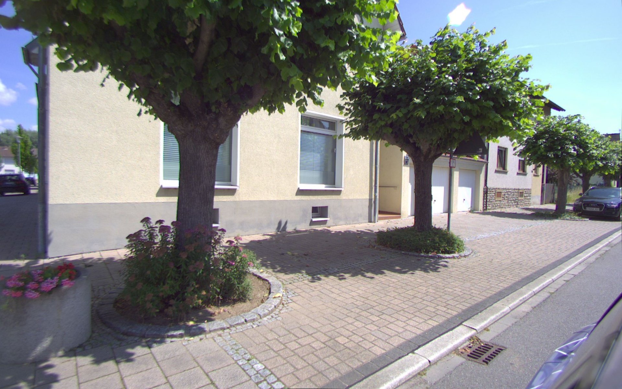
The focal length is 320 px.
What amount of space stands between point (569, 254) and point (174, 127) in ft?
27.7

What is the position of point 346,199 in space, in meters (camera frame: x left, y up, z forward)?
(-1.28, -0.28, 10.36)

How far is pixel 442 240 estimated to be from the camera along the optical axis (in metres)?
6.99

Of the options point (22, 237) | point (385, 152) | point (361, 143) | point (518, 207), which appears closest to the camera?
point (22, 237)

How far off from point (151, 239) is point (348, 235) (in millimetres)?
5533

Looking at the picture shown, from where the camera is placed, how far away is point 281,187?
28.5 feet

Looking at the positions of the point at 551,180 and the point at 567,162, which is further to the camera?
the point at 551,180

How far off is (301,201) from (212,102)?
563cm

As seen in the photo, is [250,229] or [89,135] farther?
[250,229]

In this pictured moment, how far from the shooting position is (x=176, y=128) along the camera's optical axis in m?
3.72

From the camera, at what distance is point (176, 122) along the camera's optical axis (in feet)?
12.0

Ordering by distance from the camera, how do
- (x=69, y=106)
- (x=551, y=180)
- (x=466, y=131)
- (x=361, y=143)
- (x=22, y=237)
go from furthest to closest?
1. (x=551, y=180)
2. (x=361, y=143)
3. (x=22, y=237)
4. (x=466, y=131)
5. (x=69, y=106)

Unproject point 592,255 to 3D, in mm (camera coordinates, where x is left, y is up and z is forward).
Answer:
(-6449, -1400, 7265)

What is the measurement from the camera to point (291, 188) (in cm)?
894

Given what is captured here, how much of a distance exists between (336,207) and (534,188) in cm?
1964

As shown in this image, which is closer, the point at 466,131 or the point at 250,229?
the point at 466,131

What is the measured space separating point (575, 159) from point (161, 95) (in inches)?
728

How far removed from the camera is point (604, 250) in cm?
797

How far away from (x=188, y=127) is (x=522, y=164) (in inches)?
934

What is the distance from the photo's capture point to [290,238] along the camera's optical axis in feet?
25.5

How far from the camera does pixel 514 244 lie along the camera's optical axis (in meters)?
8.27

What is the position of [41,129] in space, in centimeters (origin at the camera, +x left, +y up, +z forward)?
(482, 108, 585)

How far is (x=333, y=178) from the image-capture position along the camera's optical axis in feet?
34.4
